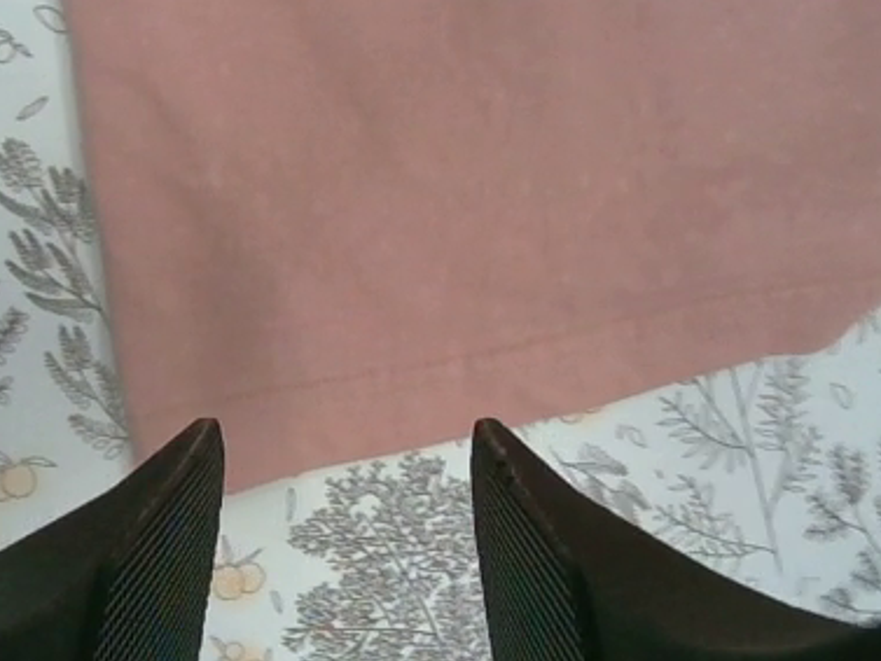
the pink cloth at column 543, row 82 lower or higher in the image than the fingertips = higher
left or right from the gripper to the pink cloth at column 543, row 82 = right
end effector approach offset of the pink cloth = 13.2 centimetres
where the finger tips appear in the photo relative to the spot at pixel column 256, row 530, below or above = above
